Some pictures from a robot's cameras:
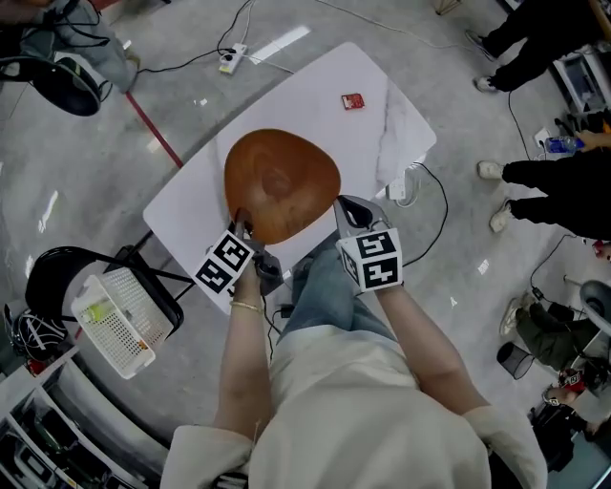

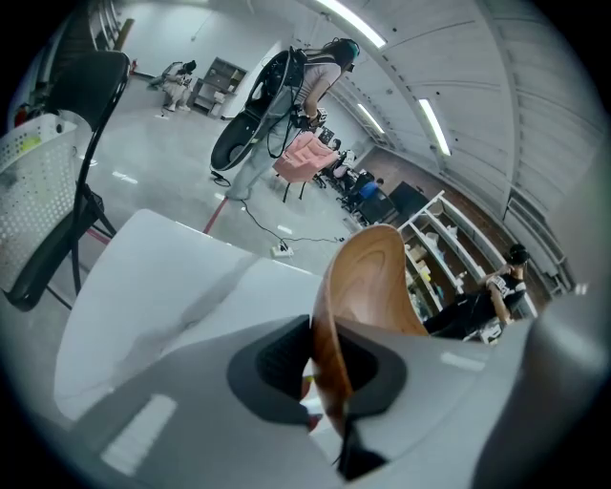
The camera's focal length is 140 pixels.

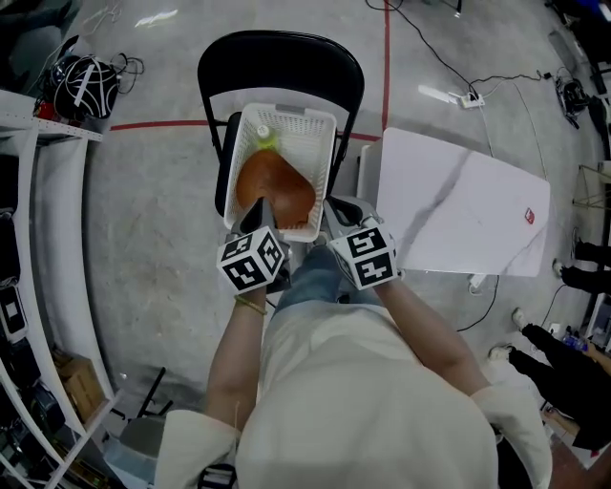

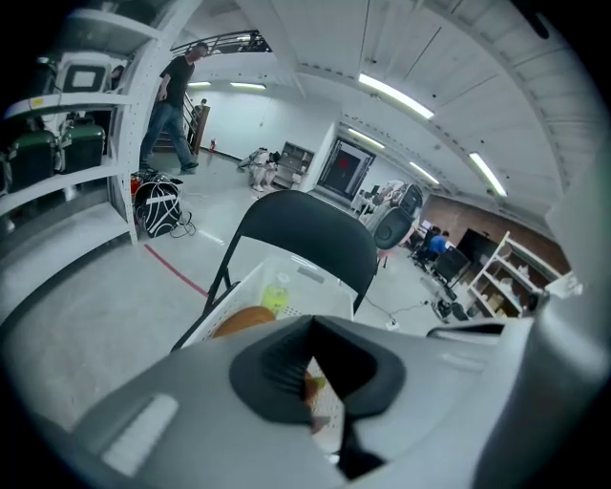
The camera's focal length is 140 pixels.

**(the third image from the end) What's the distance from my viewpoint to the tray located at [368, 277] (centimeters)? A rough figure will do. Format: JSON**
{"estimate_cm": 17}

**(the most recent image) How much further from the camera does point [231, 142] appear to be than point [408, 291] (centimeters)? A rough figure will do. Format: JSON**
{"estimate_cm": 165}

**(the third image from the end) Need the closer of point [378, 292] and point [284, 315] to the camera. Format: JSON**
{"estimate": "point [378, 292]"}

